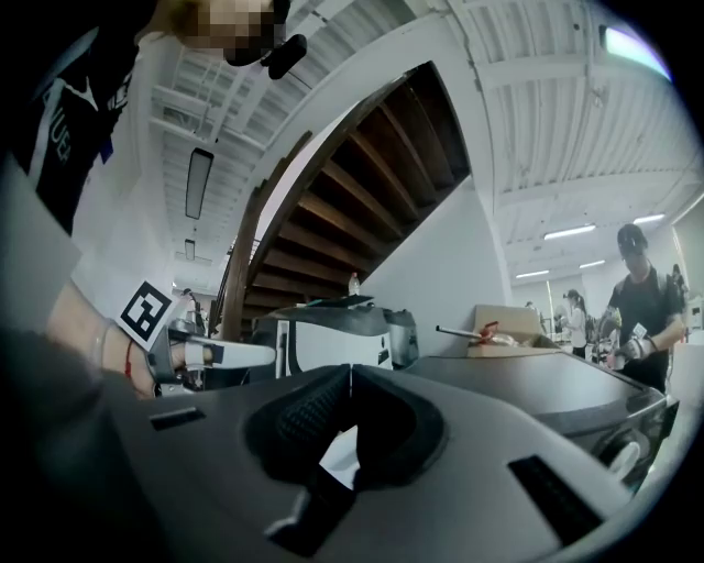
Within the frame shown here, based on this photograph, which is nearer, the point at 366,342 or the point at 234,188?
the point at 366,342

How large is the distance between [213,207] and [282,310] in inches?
101.89

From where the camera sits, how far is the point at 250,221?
4.768ft

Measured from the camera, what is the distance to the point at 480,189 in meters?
1.499

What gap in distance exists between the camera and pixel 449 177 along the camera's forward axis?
4.738 ft

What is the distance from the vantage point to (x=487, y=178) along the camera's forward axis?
1328 mm

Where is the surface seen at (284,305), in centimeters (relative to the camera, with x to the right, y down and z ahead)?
(-74.3, 24.8, 171.5)

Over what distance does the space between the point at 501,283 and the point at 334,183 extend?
1706 mm

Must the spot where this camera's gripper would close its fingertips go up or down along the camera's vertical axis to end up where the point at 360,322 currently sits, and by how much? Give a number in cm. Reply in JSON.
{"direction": "down", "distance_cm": 10.4}

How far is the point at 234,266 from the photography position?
4.339ft

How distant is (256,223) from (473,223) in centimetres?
222.2

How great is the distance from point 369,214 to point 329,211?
1.256 ft

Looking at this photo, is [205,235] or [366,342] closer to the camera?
[366,342]

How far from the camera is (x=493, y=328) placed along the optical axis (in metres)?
0.794

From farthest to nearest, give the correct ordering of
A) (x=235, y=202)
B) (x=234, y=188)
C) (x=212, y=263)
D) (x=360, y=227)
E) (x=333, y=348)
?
(x=212, y=263) > (x=235, y=202) > (x=234, y=188) > (x=360, y=227) > (x=333, y=348)

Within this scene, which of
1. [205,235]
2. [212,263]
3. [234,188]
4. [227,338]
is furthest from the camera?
[212,263]

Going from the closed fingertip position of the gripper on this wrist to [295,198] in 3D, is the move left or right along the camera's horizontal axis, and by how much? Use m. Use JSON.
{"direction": "left", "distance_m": 0.381}

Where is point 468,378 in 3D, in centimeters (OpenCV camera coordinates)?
(31.9, 26.7, 36.7)

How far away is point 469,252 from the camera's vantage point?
146.9 cm

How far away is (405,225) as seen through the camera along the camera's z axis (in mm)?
1841

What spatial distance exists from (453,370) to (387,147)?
145.3 cm

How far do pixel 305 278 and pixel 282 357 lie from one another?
119.8cm

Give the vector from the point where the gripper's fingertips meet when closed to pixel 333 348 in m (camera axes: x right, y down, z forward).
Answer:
(-0.061, 0.183, 0.463)

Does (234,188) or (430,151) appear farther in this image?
(234,188)

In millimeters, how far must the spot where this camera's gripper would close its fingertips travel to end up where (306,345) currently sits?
551

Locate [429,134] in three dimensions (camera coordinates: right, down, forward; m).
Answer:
(0.625, -1.206, 1.014)

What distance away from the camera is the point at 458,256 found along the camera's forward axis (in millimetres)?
1523
